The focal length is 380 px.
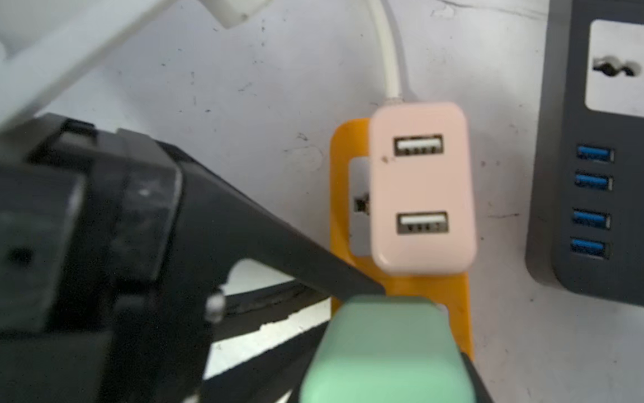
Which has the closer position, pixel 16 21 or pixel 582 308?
pixel 16 21

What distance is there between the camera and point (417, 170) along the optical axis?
9.0 centimetres

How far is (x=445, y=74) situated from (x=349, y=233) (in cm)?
8.5

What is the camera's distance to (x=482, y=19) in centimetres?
16.3

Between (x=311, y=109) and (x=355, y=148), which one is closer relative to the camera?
(x=355, y=148)

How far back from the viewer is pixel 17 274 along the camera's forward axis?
0.057m

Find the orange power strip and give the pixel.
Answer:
(429, 285)

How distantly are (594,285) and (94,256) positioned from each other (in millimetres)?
137

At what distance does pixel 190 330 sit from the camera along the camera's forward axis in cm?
8.4

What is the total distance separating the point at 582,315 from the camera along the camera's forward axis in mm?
143

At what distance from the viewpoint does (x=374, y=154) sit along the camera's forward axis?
0.094 metres

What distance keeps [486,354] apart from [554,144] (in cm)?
8.3

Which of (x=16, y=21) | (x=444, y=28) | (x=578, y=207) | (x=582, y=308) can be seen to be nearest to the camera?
(x=16, y=21)

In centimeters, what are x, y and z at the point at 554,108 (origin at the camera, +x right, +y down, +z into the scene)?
(9.1, -3.4, 13.2)

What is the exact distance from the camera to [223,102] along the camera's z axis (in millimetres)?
192

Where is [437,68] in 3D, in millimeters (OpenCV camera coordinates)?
(55, -59, 167)

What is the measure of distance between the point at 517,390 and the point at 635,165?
9.3 centimetres

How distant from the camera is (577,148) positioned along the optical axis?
121 mm
